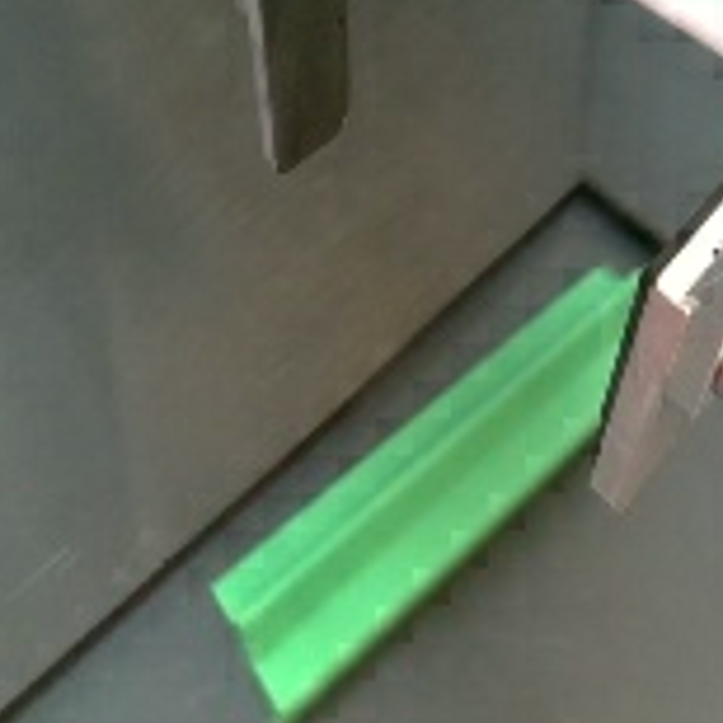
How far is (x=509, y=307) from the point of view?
0.270 m

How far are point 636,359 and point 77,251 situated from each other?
150 mm

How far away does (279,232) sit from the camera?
0.230 m

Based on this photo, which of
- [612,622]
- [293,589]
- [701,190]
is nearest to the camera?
[293,589]

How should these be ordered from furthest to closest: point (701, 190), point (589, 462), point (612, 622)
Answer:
point (701, 190)
point (589, 462)
point (612, 622)

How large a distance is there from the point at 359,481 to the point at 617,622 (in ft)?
0.265

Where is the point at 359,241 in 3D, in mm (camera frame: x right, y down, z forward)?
(0, -29, 243)

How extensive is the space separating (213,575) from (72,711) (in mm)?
46

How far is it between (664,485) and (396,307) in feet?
0.320

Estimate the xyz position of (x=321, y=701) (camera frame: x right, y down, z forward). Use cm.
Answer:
(-1.1, 7.0, 19.8)

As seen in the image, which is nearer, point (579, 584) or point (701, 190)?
point (579, 584)

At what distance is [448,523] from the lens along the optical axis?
0.656 ft

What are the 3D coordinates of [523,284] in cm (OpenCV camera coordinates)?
(6.1, -2.2, 27.6)

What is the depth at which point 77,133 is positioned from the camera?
0.668 feet

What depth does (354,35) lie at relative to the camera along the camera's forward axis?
0.793 ft

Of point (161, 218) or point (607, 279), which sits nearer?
point (161, 218)

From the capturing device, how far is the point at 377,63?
246mm

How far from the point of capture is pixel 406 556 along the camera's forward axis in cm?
19.5

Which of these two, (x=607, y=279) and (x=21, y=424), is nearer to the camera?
(x=21, y=424)

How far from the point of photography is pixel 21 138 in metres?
0.197

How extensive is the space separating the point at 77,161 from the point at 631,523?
179 mm

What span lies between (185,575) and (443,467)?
81 mm

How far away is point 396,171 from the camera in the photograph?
24.9cm
